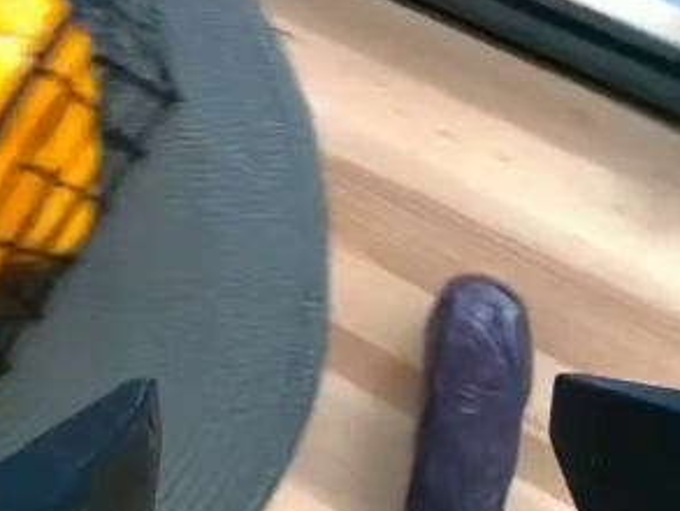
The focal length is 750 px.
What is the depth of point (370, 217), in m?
0.293
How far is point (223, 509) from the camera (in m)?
0.285
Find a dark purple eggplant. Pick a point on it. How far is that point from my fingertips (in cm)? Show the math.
Where the fingertips would meet: pixel (366, 407), depth ≈ 10.9 cm
Dark purple eggplant: pixel (458, 465), depth ≈ 24.2 cm
Forward = object depth - fingertip depth = 24.2 - 10.9 = 13.3 cm
Right of the fingertips ≈ 4.3 cm
Down from the fingertips ≈ 4.2 cm
Straight-line distance = sqrt(forward^2 + right^2 + down^2) = sqrt(13.3^2 + 4.3^2 + 4.2^2) = 14.6 cm
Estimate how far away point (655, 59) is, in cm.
27.6
